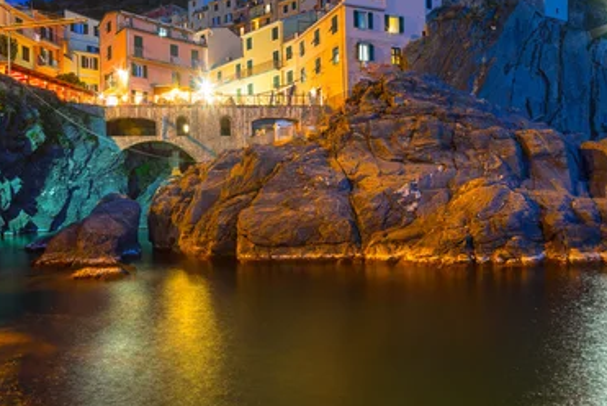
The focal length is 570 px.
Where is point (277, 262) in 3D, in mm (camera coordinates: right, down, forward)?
(-1543, 3353, 32202)

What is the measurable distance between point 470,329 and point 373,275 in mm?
9907

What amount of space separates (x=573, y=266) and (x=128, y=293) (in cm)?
2175

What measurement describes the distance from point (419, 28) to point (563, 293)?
36.0 meters

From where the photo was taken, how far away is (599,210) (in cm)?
3351

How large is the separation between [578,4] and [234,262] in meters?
56.2

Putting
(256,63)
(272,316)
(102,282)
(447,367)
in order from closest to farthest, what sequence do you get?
(447,367)
(272,316)
(102,282)
(256,63)

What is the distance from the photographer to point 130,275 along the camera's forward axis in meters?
28.3

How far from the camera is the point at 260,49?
64017 mm

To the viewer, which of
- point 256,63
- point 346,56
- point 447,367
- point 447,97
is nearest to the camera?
point 447,367

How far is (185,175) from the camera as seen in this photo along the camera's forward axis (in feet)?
139

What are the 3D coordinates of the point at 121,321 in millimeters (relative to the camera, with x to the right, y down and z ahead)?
(-6256, 4071, 19112)

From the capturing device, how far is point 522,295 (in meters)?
23.2

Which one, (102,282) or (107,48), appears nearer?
(102,282)

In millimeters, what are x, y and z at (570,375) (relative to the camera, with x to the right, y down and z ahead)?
(6294, 4099, 14376)

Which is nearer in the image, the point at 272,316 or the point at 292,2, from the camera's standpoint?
the point at 272,316

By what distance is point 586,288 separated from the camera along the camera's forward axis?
80.4 ft

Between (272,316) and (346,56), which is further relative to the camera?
(346,56)

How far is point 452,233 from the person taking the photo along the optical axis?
31.4 meters

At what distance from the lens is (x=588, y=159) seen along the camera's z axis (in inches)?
1540

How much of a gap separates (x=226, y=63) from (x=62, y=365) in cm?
5820

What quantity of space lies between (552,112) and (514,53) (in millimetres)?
6472

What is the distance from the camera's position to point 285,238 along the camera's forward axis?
33.1 meters
